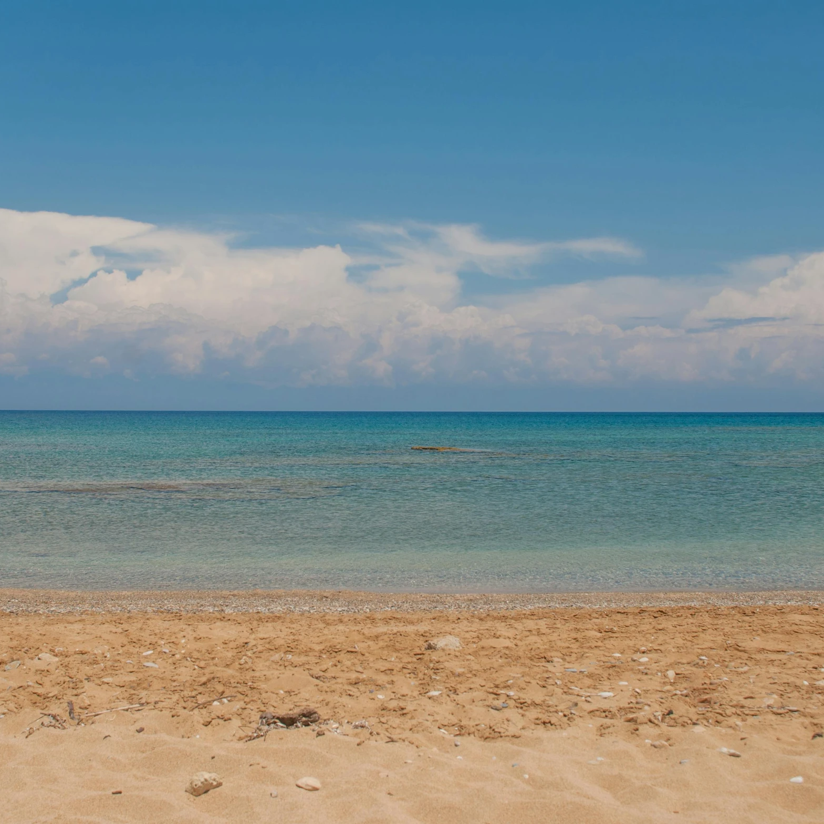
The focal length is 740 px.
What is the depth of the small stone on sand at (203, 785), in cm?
550.0
